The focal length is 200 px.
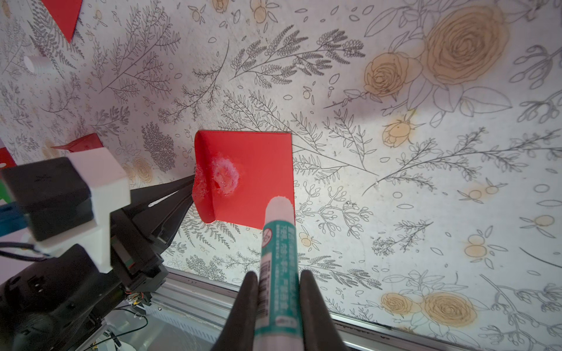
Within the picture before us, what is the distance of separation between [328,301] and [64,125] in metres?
0.464

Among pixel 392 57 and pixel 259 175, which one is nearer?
pixel 392 57

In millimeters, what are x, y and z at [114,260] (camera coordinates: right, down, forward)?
(-129, 65, 156)

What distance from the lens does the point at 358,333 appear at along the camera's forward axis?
0.706ft

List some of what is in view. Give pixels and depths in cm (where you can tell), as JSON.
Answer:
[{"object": "glue stick", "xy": [278, 248], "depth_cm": 8.7}, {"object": "white cap", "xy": [38, 65]}]

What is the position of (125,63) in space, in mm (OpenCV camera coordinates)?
(-168, -113, 219)

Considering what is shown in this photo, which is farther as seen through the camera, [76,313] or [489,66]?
[76,313]

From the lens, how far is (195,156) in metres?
0.211

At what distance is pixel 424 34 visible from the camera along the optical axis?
11.5cm

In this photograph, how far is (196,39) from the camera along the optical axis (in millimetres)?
175

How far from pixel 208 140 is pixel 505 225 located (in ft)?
0.803

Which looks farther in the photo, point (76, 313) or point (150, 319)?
point (150, 319)

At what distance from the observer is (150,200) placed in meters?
0.179

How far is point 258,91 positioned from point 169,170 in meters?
0.159

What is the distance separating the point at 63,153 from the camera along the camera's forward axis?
354 mm

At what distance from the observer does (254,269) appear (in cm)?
24.8

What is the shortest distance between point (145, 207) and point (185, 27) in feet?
0.507

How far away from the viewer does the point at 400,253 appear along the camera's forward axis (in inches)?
6.51
